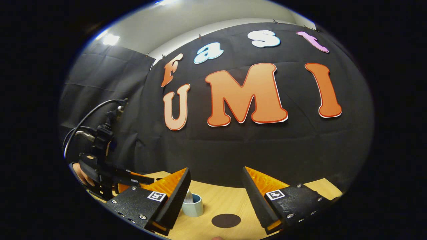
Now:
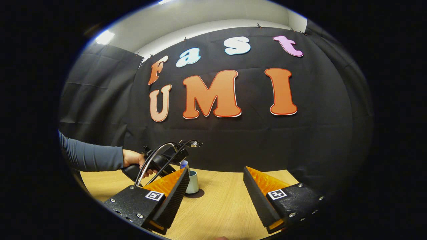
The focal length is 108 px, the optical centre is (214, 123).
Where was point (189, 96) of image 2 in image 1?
[215, 97]
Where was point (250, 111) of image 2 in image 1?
[297, 114]
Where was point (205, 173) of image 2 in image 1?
[237, 195]
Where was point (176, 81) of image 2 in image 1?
[196, 80]
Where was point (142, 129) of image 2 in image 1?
[155, 139]
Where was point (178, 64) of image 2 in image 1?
[196, 61]
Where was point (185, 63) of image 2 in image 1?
[205, 59]
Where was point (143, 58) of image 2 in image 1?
[154, 59]
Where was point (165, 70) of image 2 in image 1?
[180, 69]
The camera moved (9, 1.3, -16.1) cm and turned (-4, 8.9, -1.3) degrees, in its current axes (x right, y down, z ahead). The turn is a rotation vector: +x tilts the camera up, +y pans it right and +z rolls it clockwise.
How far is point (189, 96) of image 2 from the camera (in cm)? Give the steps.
Same point in image 1: (215, 97)
Lens distortion: too large to triangulate
Depth by eye ≈ 65.5 cm
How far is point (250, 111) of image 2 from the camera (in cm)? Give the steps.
Same point in image 1: (297, 114)
Lens distortion: too large to triangulate
Depth by eye ≈ 52.7 cm
